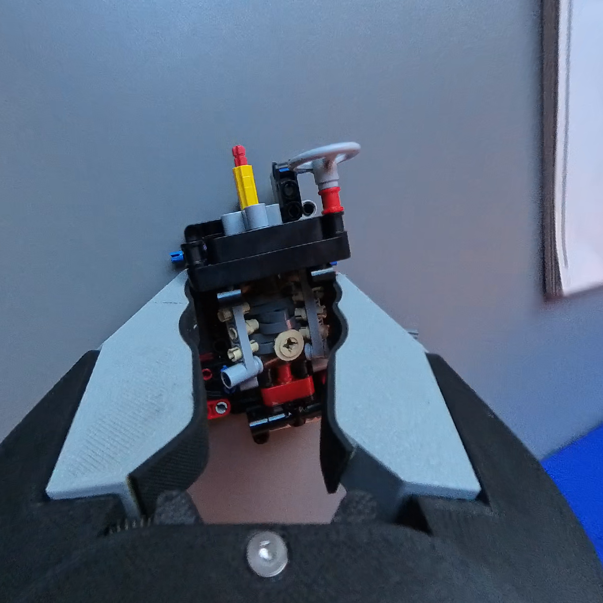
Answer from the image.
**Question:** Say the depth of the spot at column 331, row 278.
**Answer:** about 12.5 cm

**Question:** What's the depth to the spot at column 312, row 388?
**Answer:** about 14.0 cm

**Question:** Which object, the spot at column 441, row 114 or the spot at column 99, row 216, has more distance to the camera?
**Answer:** the spot at column 441, row 114

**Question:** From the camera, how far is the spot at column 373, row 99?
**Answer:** about 16.3 cm

